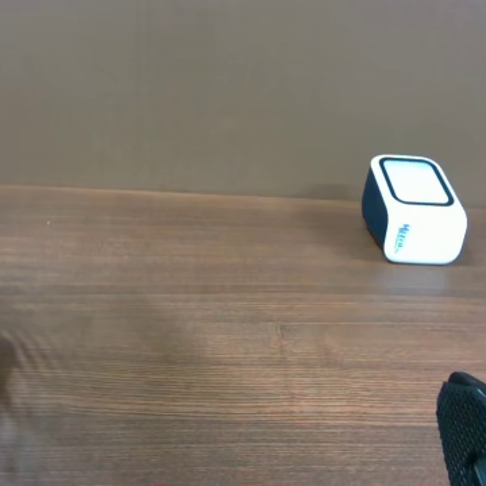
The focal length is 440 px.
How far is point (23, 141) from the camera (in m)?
0.582
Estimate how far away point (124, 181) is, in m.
0.615
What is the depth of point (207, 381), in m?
0.327
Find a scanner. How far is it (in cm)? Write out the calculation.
Position in the image: (415, 209)
Edge pixels: (362, 209), (463, 209)
Apparent size = 463 - 362 = 101 px
Actual size ≈ 11.1 cm
Depth = focal length · actual size / apparent size = 440 · 11.1 / 101 = 48.4 cm
